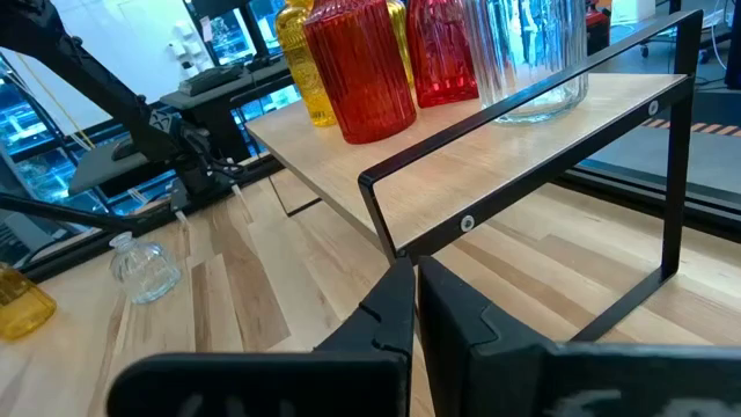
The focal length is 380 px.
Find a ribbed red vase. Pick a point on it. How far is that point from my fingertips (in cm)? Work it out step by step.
Where the fingertips would meet: at (414, 274), depth ~ 10.9 cm
Ribbed red vase: at (349, 30), depth ~ 24.5 cm
Ahead = object depth - fingertip depth = 24.5 - 10.9 = 13.6 cm
Right of the fingertips ~ -3.0 cm
Down from the fingertips ~ -13.6 cm
Straight-line distance = sqrt(ahead**2 + right**2 + down**2) = sqrt(13.6**2 + (-3.0)**2 + (-13.6)**2) = 19.5 cm
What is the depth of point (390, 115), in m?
0.272
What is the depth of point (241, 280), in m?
0.446
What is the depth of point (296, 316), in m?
0.361
